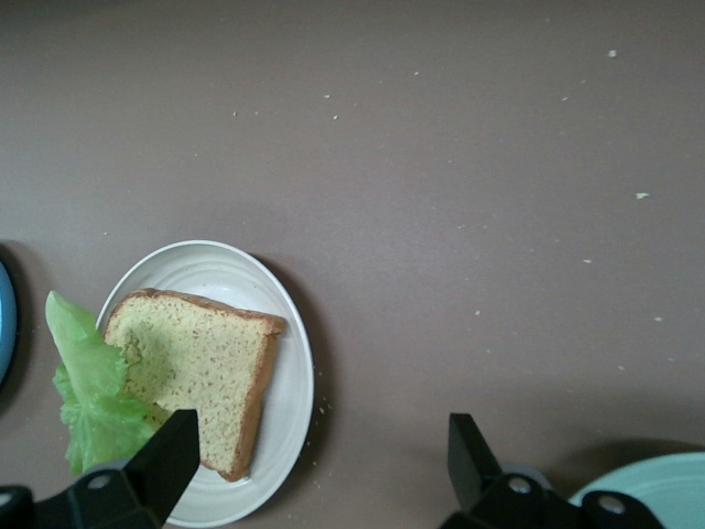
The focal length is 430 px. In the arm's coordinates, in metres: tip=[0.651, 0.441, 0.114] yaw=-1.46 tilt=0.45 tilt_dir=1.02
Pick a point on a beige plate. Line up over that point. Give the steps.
Beige plate: at (220, 270)
Spot straight below the gripper: (404, 385)
Error right in the image ~ -0.133 m
Error up in the image ~ 0.082 m
Image right, in the arm's axes = (cos(yaw), sin(yaw)) = (cos(-1.46), sin(-1.46)) = (0.111, -0.994)
Image up, in the arm's axes = (-sin(yaw), cos(yaw)) = (0.994, 0.111)
Move = error right * image right + error up * image up = -0.133 * (0.111, -0.994) + 0.082 * (0.994, 0.111) = (0.067, 0.141) m
Goal = tip + move = (0.651, 0.441) + (0.067, 0.141) = (0.718, 0.582) m
Distance to move = sqrt(0.067**2 + 0.141**2) = 0.156 m
Lined up before the move (within 0.02 m)? 0.156 >= 0.02, so no
